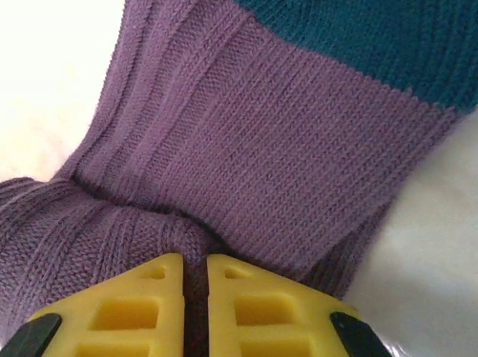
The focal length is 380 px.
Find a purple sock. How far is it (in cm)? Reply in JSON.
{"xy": [268, 118], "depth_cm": 8.1}
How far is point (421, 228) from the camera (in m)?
0.08
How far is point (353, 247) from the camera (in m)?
0.08
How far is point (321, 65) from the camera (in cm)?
7.6
